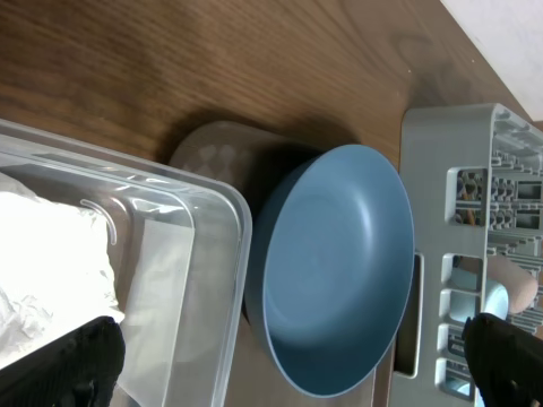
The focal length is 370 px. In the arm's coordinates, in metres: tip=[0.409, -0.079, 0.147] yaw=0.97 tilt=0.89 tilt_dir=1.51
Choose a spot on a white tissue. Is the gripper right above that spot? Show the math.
White tissue: at (20, 277)
Where the gripper would land: (97, 259)
Error right in the image ~ -0.034 m
Error up in the image ~ -0.003 m
Image right, in the arm's axes = (cos(yaw), sin(yaw)) = (cos(0.97), sin(0.97)) = (0.565, 0.825)
Image up, in the arm's axes = (-sin(yaw), cos(yaw)) = (-0.825, 0.565)
Move = error right * image right + error up * image up = -0.034 * (0.565, 0.825) + (-0.003) * (-0.825, 0.565) = (-0.017, -0.030) m
Target = tip + move = (0.409, -0.079) + (-0.017, -0.030) = (0.392, -0.109) m
Distance to move = sqrt((-0.017)**2 + (-0.030)**2) = 0.034 m
Lined up (within 0.02 m)? 0.034 >= 0.02, so no
